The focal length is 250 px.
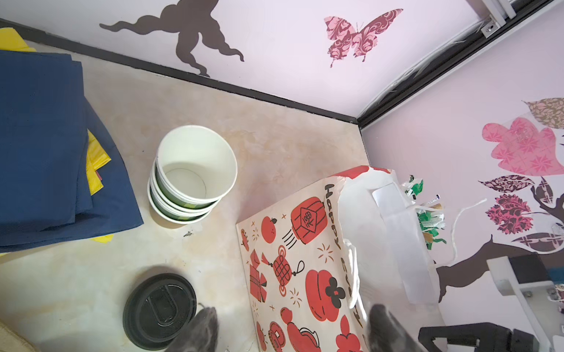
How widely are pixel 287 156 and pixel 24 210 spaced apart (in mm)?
439

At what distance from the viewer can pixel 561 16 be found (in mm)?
498

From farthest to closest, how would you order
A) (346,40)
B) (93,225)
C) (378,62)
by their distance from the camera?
(378,62), (346,40), (93,225)

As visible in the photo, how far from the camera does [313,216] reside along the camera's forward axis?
0.923ft

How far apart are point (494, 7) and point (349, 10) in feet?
1.004

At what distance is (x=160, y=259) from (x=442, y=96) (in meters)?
0.778

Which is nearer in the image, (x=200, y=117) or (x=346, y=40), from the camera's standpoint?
(x=200, y=117)

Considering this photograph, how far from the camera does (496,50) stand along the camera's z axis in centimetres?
58.5

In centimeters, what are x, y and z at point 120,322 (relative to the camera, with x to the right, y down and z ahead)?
(-21.0, 18.0, 32.5)

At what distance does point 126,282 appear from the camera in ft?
1.122

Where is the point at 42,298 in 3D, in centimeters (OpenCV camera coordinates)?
(-28.0, 13.4, 29.6)

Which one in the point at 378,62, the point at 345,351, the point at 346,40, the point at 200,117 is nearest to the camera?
the point at 345,351

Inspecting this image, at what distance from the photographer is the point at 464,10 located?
1.818 ft

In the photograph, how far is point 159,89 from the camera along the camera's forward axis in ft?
1.547

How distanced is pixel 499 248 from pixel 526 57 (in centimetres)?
41.5

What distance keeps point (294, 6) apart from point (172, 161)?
1.215 ft

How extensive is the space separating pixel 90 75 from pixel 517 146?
2.838ft

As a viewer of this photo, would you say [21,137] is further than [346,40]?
No

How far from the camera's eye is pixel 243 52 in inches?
21.42

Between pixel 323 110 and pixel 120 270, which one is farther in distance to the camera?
pixel 323 110

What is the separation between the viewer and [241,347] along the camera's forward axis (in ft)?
1.284

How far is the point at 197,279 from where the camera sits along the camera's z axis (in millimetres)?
392

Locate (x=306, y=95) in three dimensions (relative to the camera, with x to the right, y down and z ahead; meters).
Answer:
(0.073, -0.218, 0.720)
